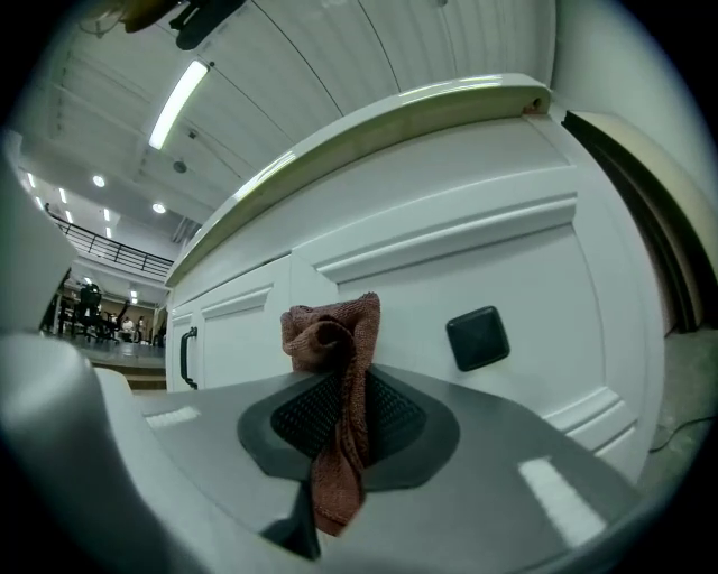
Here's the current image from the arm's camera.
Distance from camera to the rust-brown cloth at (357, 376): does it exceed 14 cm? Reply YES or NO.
NO
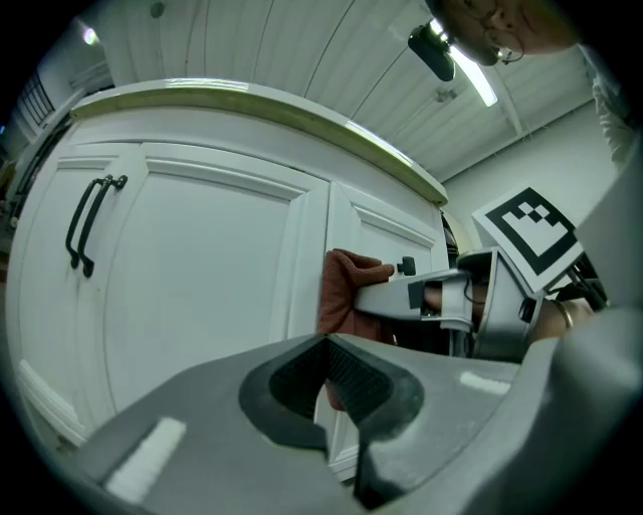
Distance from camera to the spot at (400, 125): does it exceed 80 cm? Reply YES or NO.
YES
